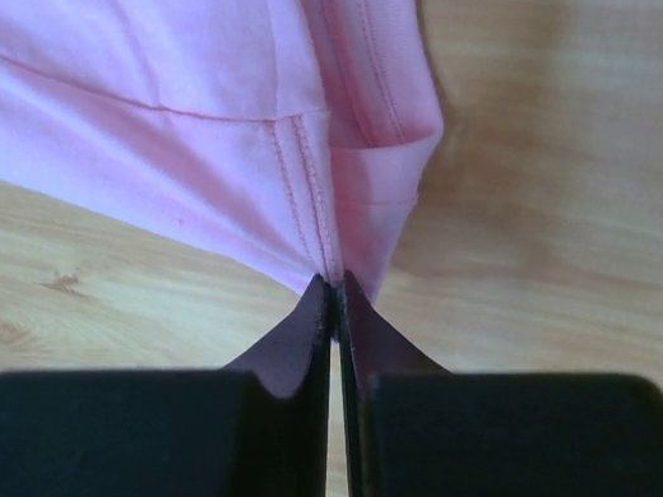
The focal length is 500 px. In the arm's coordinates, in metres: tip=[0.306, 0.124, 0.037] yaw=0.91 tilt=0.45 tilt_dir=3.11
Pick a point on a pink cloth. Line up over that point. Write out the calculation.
Pink cloth: at (208, 80)
Where the gripper would land: (354, 247)
Error right in the image ≈ -0.043 m
Error up in the image ≈ 0.055 m
Image right, in the arm's axes = (cos(yaw), sin(yaw)) = (cos(0.91), sin(0.91)) = (0.614, 0.790)
Image up, in the arm's axes = (-sin(yaw), cos(yaw)) = (-0.790, 0.614)
Move = error right × image right + error up × image up = -0.043 × (0.614, 0.790) + 0.055 × (-0.790, 0.614) = (-0.070, 0.000) m
New position = tip + move = (0.306, 0.124) + (-0.070, 0.000) = (0.236, 0.124) m
Length of the move = √((-0.070)² + 0.000²) = 0.070 m
Lined up to begin with (within 0.02 m)? 0.070 ≥ 0.02, so no
